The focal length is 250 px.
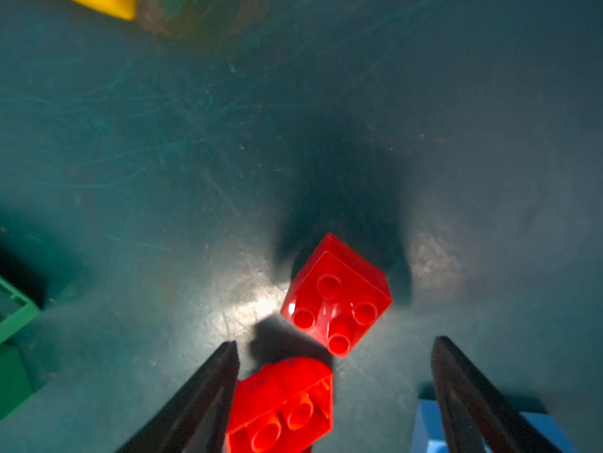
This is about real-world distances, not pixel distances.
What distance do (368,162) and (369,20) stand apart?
47 mm

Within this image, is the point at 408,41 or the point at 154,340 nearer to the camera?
the point at 408,41

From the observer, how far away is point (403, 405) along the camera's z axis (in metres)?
0.132

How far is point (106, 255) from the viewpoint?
0.131 metres

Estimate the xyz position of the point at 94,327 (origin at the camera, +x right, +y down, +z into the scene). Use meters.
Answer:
(-0.106, 0.048, 0.144)

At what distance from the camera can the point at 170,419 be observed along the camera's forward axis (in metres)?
0.071

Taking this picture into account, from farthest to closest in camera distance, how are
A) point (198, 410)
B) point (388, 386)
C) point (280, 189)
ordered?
point (388, 386) > point (280, 189) > point (198, 410)

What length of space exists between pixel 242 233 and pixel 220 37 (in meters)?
0.073

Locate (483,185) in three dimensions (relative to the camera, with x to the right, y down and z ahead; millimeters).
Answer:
(74, -15, 96)

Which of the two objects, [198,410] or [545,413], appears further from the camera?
[545,413]

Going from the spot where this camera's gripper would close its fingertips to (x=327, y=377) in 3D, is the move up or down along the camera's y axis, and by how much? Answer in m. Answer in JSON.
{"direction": "down", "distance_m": 0.019}

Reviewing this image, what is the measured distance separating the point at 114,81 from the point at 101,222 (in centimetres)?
5.9

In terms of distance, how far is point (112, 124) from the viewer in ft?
0.368

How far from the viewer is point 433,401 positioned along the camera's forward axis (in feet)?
0.408

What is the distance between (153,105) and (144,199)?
38 millimetres

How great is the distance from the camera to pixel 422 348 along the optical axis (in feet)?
0.397

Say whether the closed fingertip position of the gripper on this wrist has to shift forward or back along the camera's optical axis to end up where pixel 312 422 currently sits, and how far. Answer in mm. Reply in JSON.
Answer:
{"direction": "forward", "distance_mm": 27}

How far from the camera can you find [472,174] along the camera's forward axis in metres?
0.096

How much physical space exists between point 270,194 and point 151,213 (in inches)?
2.19

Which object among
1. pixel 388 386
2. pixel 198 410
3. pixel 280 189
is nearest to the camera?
pixel 198 410

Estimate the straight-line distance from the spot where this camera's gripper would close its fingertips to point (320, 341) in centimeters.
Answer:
0.5

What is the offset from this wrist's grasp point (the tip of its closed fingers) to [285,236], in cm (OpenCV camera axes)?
(-1.4, -4.2, 1.8)

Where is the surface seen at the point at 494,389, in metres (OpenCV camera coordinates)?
(0.052, 0.041, 0.065)

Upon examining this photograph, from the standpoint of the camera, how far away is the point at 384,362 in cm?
12.6

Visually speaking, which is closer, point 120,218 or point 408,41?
point 408,41

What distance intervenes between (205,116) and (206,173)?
0.022 m

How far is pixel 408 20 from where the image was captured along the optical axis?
0.085m
